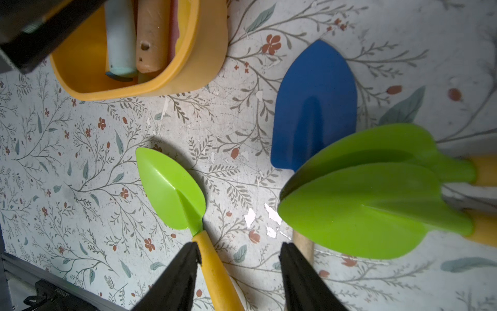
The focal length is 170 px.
1. If the bright green shovel seen at <172, 188> tows the dark blue shovel seen at <314, 102> behind it, which way is the pair heading in the image, left or right?
Left
2. In a mirrored copy of this image, which would be further right, the dark blue shovel seen at <314, 102> or the bright green shovel seen at <172, 188>?
The bright green shovel
